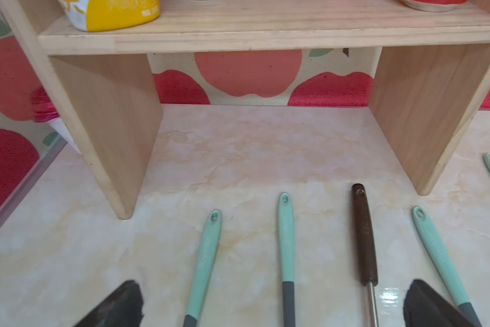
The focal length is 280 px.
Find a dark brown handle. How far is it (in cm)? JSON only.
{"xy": [362, 222], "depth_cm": 32.0}
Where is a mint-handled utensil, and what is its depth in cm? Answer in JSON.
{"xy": [210, 237], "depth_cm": 31.1}
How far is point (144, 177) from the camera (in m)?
0.385
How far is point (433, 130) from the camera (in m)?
0.338
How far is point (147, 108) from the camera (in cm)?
41.0
